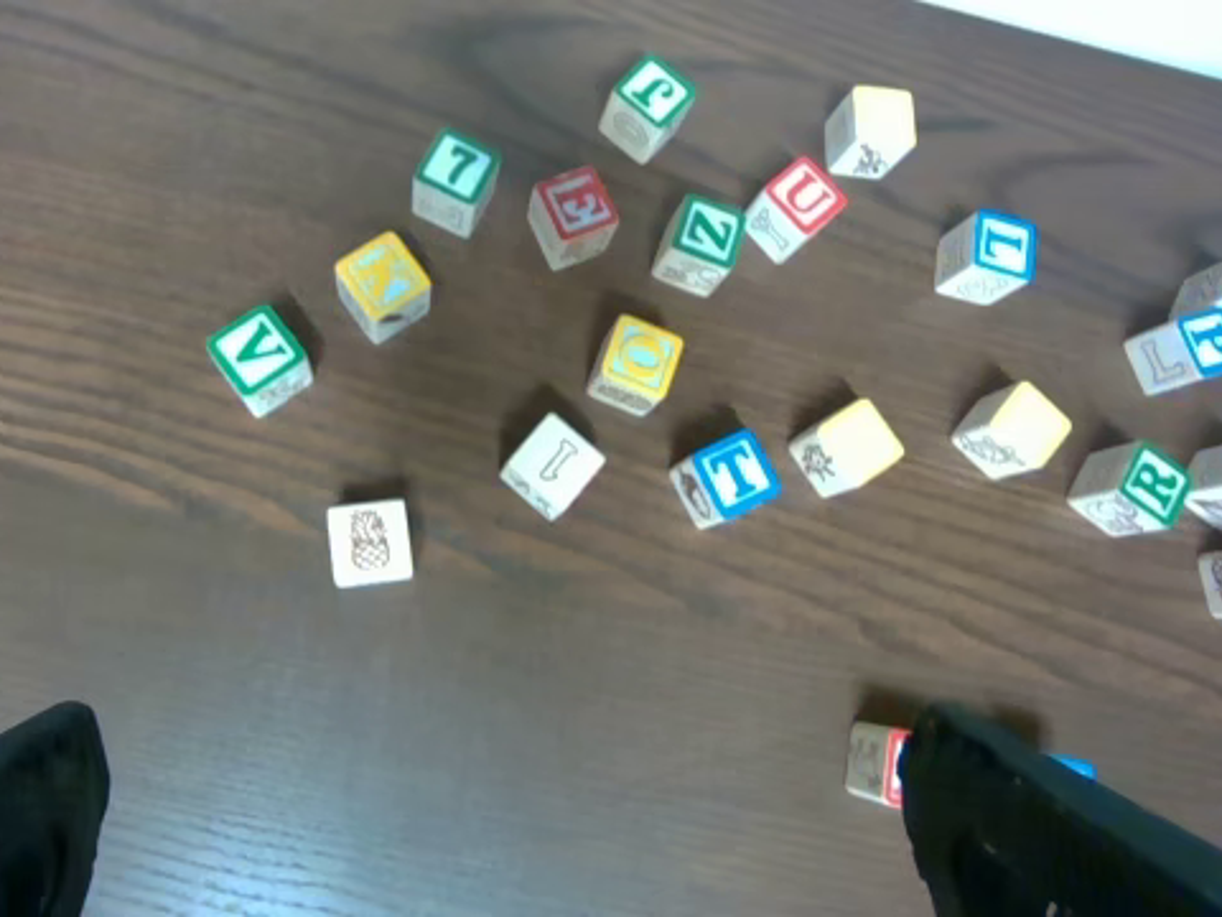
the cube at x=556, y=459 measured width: 2.9 cm
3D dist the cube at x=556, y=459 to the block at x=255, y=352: 12.8 cm
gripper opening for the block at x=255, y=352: 3.0 cm
